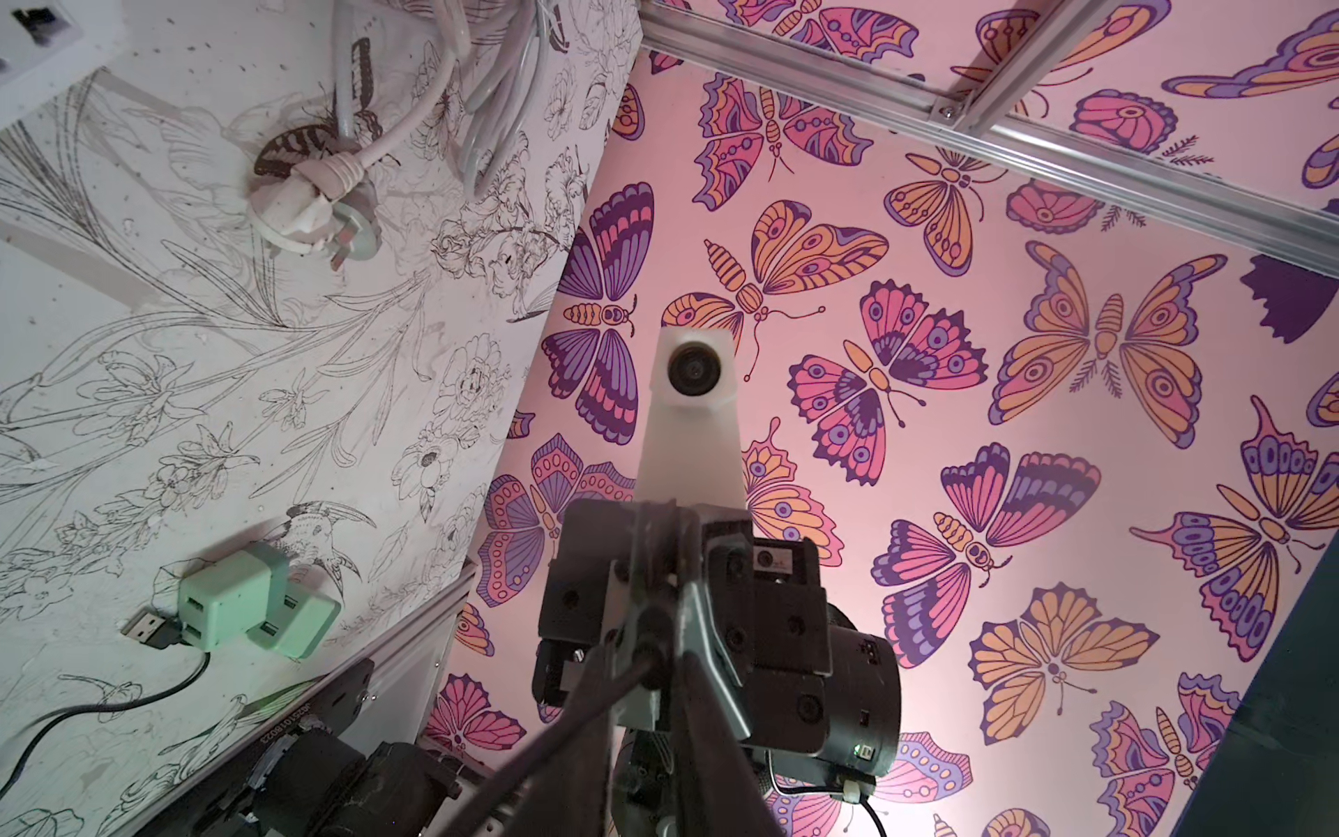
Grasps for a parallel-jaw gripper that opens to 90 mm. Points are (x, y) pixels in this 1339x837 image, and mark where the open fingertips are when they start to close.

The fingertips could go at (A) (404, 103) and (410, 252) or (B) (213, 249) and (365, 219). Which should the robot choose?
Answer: B

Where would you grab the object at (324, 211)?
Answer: [[258, 98], [384, 211]]

